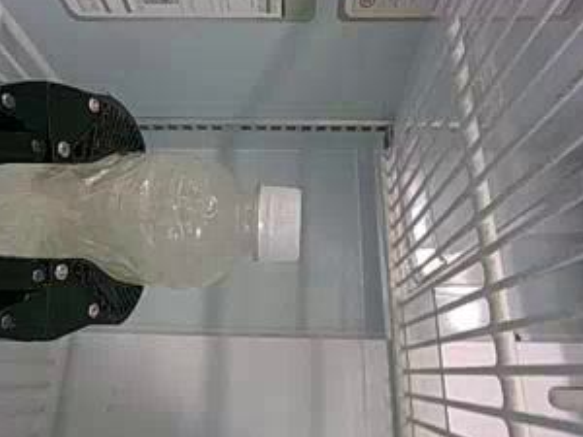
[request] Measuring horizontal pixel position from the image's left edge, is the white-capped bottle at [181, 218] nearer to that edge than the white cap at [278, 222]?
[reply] yes
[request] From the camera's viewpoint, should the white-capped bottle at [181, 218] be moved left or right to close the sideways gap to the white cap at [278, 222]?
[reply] right
